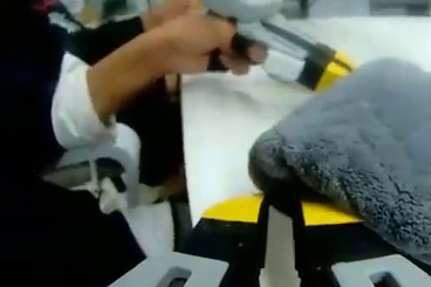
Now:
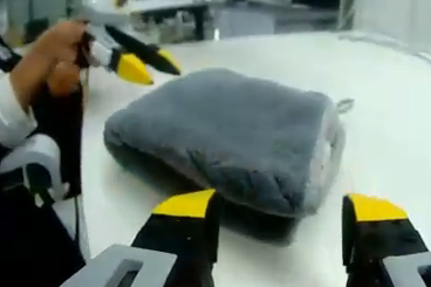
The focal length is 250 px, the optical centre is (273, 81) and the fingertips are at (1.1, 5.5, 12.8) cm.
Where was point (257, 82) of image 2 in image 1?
out of view
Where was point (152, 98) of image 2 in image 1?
[328, 104]
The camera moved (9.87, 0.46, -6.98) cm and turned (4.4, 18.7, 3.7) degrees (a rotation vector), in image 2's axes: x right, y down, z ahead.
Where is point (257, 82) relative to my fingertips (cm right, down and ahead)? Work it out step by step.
In image 1: out of view, so can't triangulate
Depth ≈ 25.6 cm
Right of the camera = (x - centre x) × depth / focal length = (257 - 273) × 25.6 / 250 = -1.6 cm
Down from the camera = (y - centre y) × depth / focal length = (82 - 81) × 25.6 / 250 = 0.1 cm
From the fingertips = (right, down, depth) - fingertips = (-1.6, 0.1, 25.6) - (1.1, 5.5, 12.8) = (-2.7, -5.4, 12.8) cm
Between the fingers? no
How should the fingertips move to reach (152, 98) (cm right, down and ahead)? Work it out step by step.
In image 1: (328, 104)
Lens distortion: too large to triangulate
Depth ≈ 20.0 cm
Right of the camera ≈ -10.5 cm
Down from the camera ≈ 1.5 cm
From the fingertips = (right, down, depth) - fingertips = (-10.5, 1.5, 20.0) - (1.1, 5.5, 12.8) = (-11.6, -4.0, 7.2) cm
Between the fingers? no
